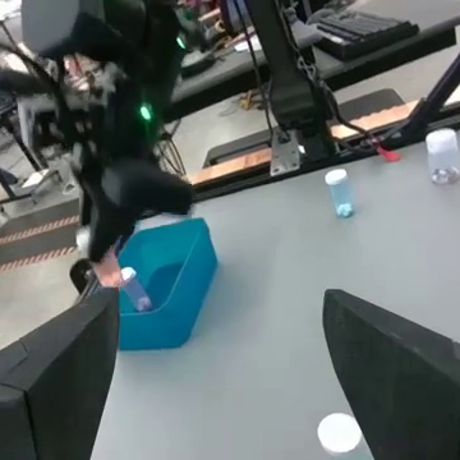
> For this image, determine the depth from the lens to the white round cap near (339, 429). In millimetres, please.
281 millimeters
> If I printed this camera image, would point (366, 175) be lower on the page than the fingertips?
no
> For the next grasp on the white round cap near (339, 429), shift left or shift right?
right
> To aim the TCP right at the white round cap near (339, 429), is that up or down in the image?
down
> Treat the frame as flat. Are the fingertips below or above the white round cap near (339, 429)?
above
